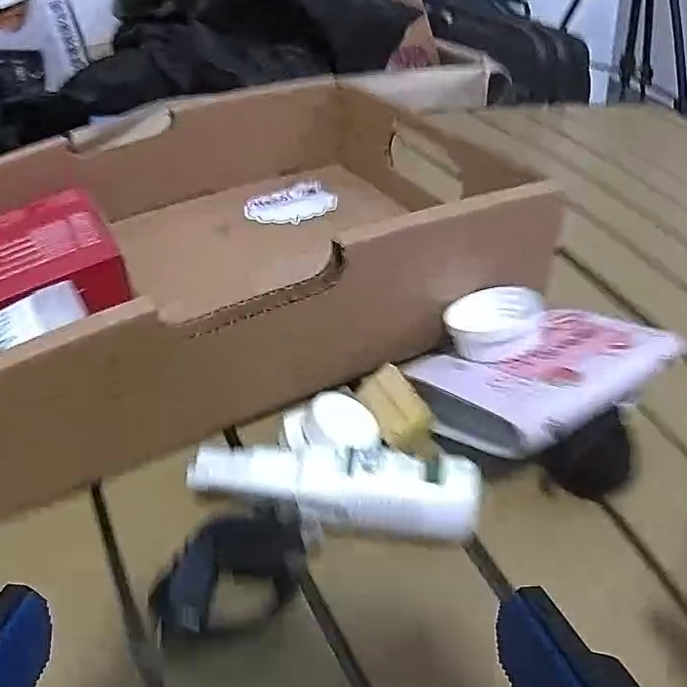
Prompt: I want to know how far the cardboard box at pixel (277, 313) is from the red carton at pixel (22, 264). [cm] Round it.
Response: 15 centimetres

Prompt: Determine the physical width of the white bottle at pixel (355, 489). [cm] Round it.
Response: 3 centimetres

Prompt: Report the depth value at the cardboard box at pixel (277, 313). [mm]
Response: 211 millimetres

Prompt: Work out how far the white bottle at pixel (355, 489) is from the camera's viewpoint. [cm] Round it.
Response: 19 centimetres

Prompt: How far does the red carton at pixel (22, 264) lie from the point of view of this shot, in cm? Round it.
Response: 28 centimetres

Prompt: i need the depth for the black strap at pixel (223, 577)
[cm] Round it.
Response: 20 centimetres

